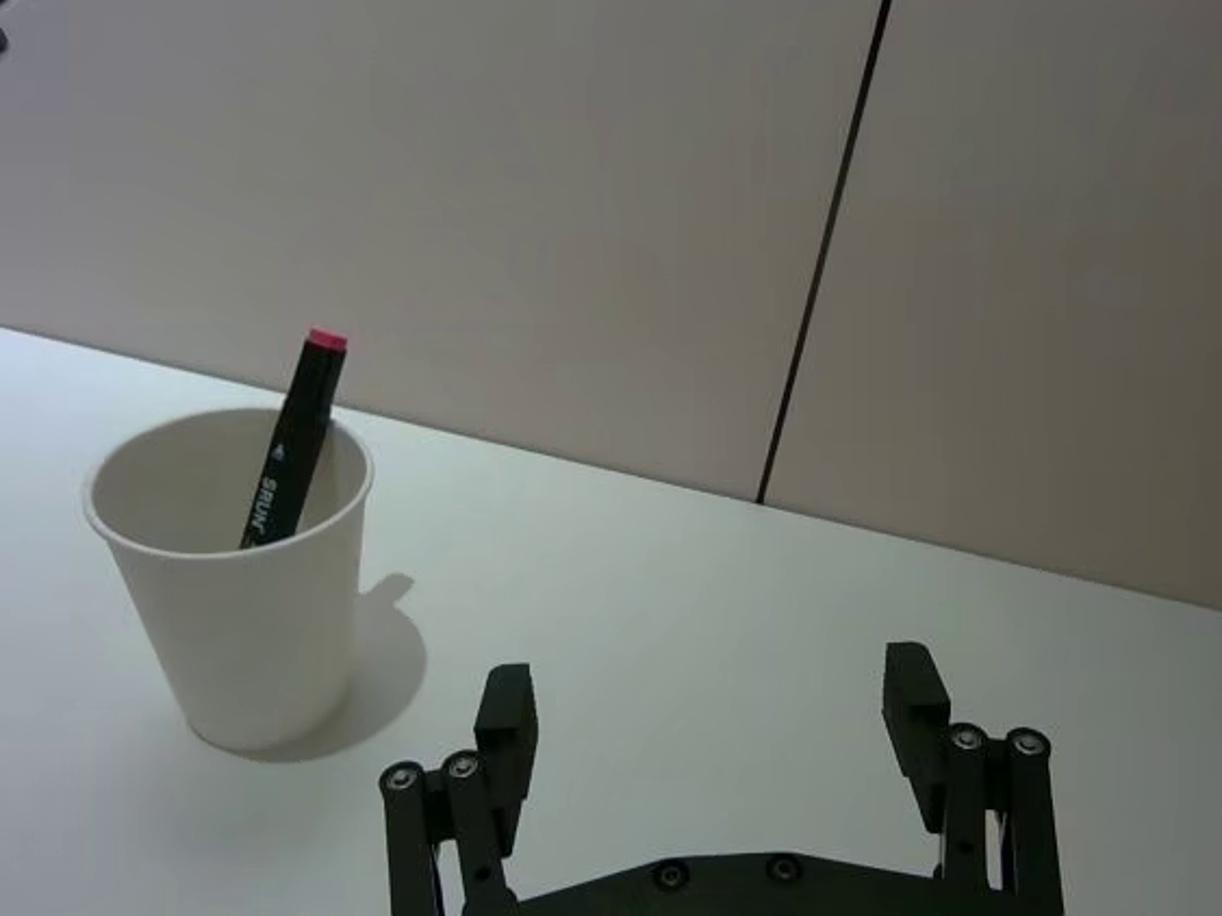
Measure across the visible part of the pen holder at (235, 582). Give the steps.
Real span ≈ 13.1 cm
Edge pixels: (193, 416), (338, 707)
Span in the image = √((338 - 193)² + (707 - 416)²) = 325 px
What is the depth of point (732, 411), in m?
0.499
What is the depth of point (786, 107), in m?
0.402
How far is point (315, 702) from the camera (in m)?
0.337
